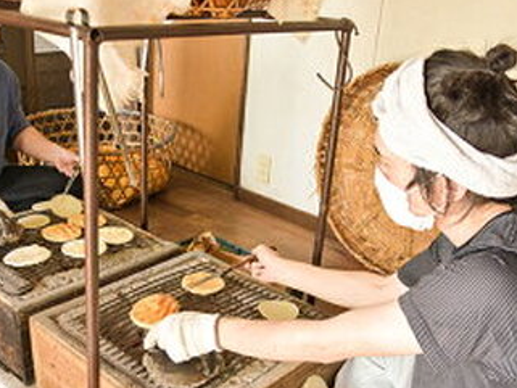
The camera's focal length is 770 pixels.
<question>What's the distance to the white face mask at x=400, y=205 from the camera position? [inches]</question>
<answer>45.9 inches</answer>
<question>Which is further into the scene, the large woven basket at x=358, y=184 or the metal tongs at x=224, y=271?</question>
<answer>the large woven basket</answer>
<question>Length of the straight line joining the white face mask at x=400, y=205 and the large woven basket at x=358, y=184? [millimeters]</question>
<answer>970 millimeters</answer>
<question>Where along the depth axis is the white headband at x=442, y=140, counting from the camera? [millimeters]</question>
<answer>1027 millimeters</answer>
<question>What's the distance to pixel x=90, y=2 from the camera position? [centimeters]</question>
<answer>93.6 centimeters</answer>
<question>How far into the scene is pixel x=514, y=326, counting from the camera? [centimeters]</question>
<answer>99.0 centimeters</answer>
